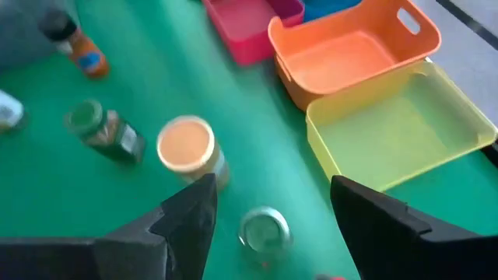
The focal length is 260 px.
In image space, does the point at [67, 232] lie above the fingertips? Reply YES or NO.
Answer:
NO
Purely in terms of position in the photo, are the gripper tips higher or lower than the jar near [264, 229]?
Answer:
higher
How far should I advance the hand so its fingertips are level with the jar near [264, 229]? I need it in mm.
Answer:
82 mm
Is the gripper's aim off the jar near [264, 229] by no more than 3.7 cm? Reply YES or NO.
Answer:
NO
